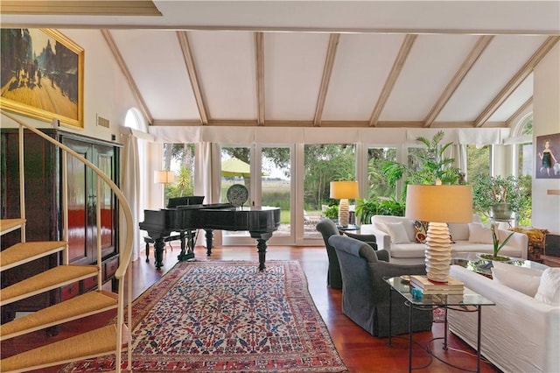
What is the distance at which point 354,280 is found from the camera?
3.43 m

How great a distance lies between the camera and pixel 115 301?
224 cm

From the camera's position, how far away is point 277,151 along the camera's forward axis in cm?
771

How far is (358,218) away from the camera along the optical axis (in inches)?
293

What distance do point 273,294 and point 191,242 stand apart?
2524 millimetres

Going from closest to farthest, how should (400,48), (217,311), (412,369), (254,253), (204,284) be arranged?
(412,369) → (217,311) → (204,284) → (400,48) → (254,253)

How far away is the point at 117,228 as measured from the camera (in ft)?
14.5

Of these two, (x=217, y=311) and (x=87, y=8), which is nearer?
(x=87, y=8)

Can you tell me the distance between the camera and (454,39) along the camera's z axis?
18.2 ft

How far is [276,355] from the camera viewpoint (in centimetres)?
288

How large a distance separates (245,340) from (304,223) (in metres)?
4.65

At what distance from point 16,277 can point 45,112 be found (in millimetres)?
1784

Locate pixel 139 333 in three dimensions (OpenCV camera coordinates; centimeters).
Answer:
(-129, 135, 327)

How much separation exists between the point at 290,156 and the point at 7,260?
19.6 feet

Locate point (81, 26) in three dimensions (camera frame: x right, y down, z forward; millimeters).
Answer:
(-1717, -1383, 3072)

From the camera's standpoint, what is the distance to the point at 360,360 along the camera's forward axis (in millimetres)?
2805

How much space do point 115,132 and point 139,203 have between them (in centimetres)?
134

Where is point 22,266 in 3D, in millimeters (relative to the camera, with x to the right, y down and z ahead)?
(-2358, 733, 3246)

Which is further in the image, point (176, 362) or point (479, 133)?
point (479, 133)

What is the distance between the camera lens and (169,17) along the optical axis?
2.84m

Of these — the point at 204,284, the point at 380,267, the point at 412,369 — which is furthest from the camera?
the point at 204,284

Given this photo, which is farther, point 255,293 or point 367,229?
point 367,229

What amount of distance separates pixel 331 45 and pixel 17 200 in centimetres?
454
